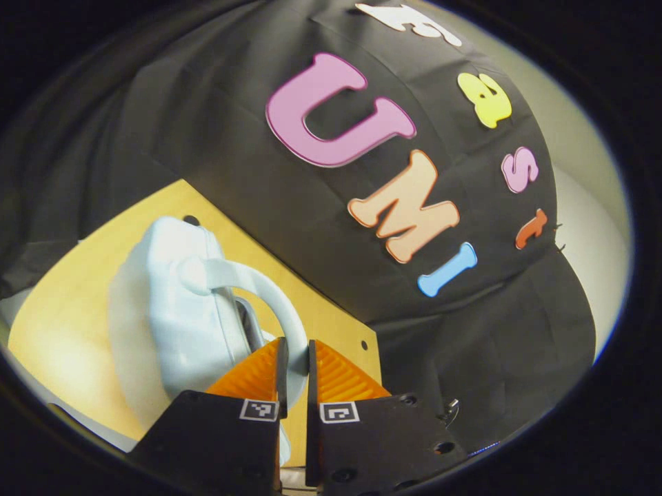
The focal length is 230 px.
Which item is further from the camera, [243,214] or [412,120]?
[243,214]

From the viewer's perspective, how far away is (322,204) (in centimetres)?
59.6

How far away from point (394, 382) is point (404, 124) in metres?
1.159

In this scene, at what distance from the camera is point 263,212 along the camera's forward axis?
24.60 inches

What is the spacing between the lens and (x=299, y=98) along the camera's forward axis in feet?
1.341

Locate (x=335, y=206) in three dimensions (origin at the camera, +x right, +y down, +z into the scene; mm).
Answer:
(14, -130, 595)

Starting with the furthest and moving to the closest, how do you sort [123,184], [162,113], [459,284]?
[459,284]
[123,184]
[162,113]

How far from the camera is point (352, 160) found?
20.21 inches

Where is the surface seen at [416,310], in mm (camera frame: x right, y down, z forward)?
(384, 306, 893)

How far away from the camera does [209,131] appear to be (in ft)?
1.488

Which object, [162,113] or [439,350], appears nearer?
[162,113]

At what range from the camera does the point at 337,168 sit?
1.728 ft

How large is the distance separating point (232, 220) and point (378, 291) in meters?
0.598

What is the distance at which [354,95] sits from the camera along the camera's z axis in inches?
15.93

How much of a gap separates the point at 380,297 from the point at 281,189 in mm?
580

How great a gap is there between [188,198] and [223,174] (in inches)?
5.54

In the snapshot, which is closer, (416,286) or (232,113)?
(232,113)

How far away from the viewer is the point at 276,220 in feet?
2.094

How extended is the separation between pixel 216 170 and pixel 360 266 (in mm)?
570

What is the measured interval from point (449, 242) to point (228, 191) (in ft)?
2.395

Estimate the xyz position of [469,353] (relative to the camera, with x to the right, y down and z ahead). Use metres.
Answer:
(0.737, 0.594, 0.851)

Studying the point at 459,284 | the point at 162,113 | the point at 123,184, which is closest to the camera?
the point at 162,113

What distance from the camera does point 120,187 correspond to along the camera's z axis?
468 mm
